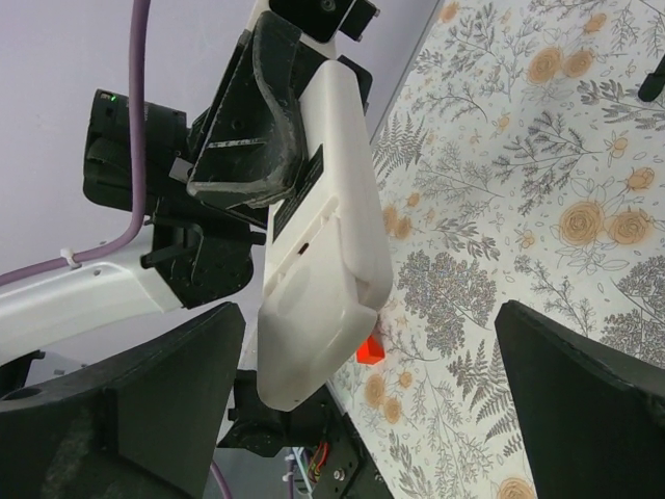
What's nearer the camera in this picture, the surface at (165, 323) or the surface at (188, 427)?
the surface at (188, 427)
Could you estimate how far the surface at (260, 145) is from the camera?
roughly 0.192 m
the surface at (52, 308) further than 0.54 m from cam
nope
